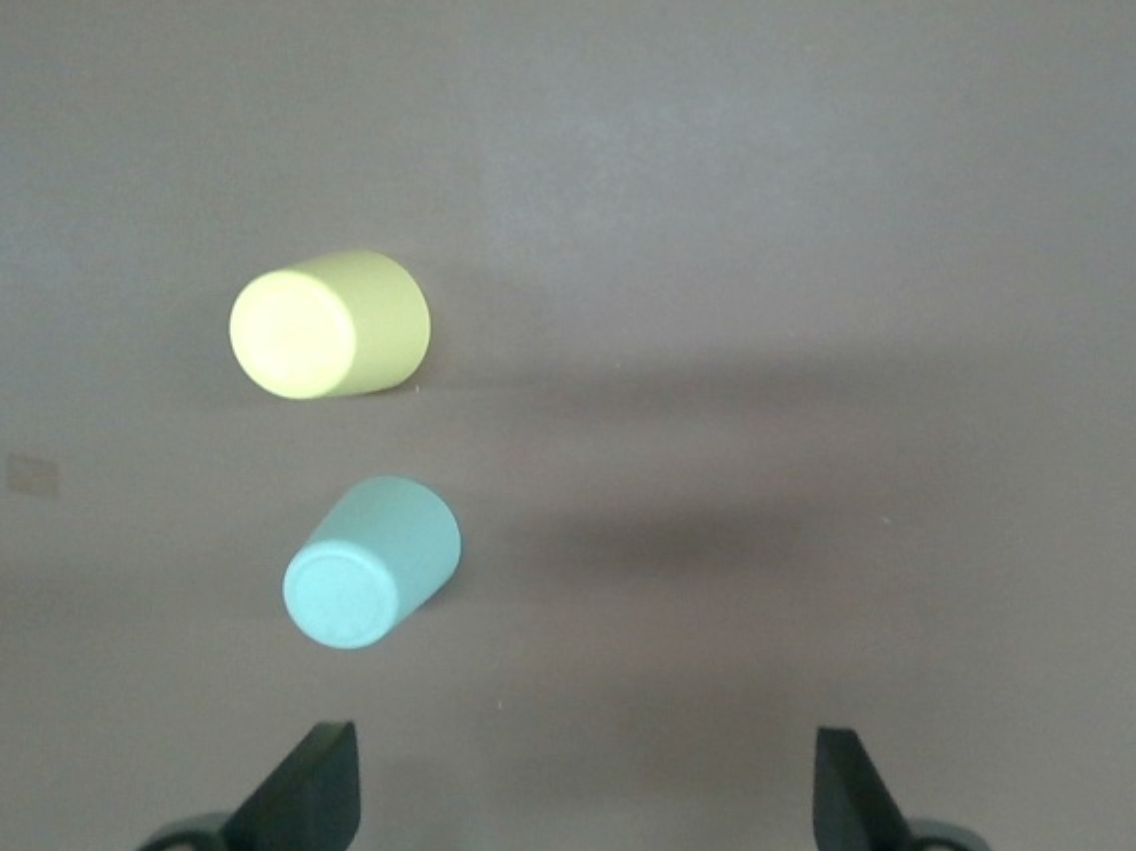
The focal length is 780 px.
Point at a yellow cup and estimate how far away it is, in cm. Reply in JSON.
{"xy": [335, 325], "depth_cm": 33.3}
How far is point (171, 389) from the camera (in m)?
0.428
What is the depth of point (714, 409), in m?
0.422
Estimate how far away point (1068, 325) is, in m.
0.405
